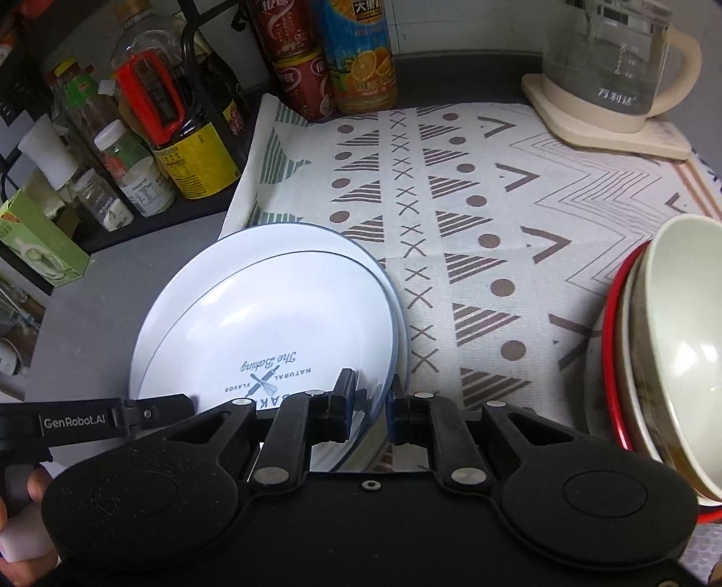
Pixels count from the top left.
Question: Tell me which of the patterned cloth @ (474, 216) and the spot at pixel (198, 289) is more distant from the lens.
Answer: The patterned cloth @ (474, 216).

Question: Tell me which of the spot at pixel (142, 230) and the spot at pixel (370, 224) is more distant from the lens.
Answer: The spot at pixel (142, 230).

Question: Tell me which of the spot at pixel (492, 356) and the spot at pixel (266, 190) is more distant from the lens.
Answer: The spot at pixel (266, 190).

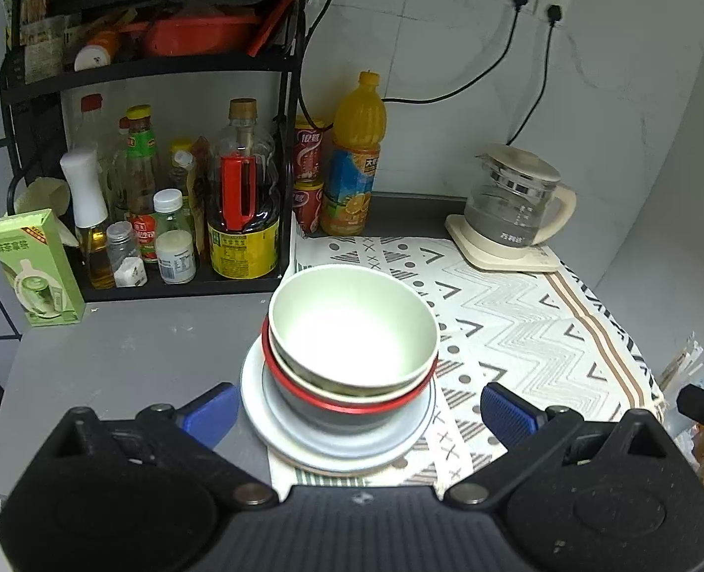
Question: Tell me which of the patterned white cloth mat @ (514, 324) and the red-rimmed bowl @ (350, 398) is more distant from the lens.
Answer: The patterned white cloth mat.

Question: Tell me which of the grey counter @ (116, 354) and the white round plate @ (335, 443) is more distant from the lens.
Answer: The grey counter.

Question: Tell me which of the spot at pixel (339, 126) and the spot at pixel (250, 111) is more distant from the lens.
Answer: The spot at pixel (339, 126).

